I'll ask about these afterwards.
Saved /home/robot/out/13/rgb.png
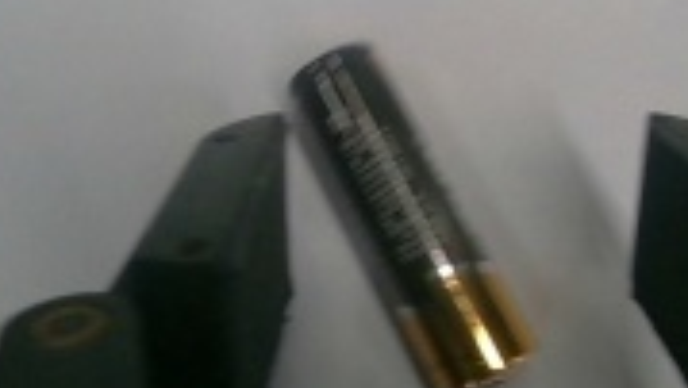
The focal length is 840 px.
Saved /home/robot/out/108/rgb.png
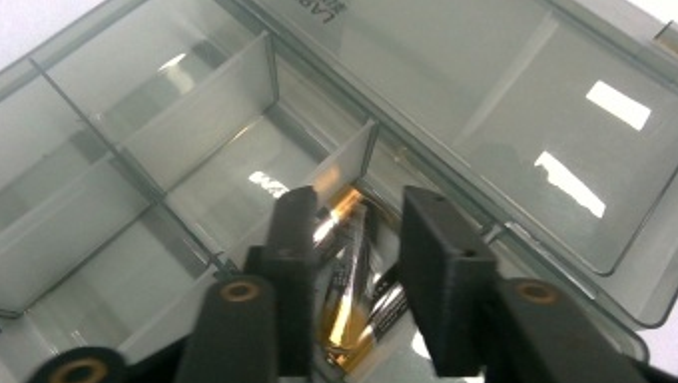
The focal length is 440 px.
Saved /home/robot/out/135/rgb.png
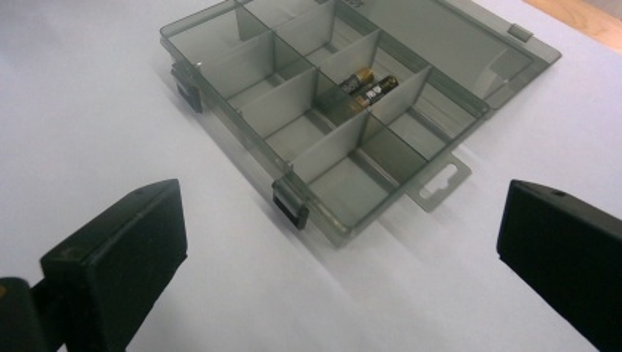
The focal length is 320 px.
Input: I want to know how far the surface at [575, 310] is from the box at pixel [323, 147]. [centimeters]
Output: About 13.5 cm.
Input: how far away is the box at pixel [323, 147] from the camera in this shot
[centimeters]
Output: About 18.7 cm.
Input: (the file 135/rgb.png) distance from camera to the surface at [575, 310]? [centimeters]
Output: About 7.1 cm.
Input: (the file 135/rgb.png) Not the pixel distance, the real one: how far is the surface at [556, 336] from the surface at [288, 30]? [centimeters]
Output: About 26.1 cm.
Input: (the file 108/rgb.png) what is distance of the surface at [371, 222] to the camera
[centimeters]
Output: About 15.6 cm.
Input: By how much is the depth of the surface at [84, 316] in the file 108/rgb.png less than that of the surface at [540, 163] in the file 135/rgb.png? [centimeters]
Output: 8.7 cm.
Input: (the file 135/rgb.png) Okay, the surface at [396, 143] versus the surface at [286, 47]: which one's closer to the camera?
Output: The surface at [396, 143].
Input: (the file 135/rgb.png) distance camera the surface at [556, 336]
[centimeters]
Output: About 17.7 cm.
